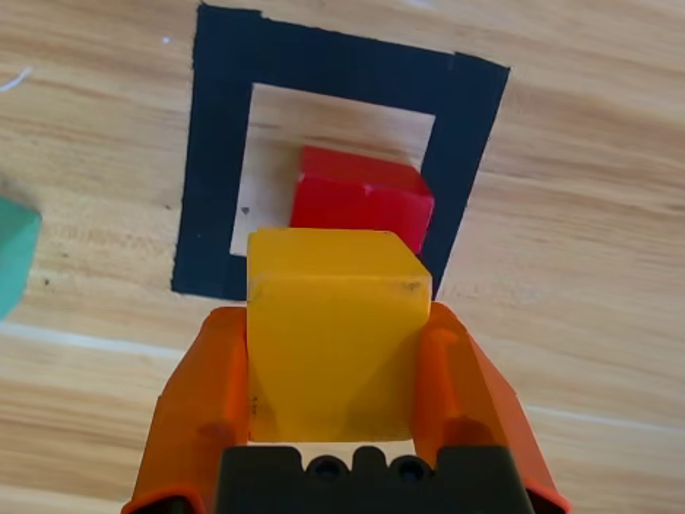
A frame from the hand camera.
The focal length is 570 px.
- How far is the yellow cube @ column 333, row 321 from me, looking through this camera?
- That's 12 cm.
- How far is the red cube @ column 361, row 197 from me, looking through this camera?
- That's 17 cm.
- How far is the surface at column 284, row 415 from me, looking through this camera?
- That's 13 cm.
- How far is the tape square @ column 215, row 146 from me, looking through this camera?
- That's 20 cm.
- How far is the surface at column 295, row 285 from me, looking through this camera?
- That's 12 cm.
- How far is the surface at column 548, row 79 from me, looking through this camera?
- That's 20 cm.
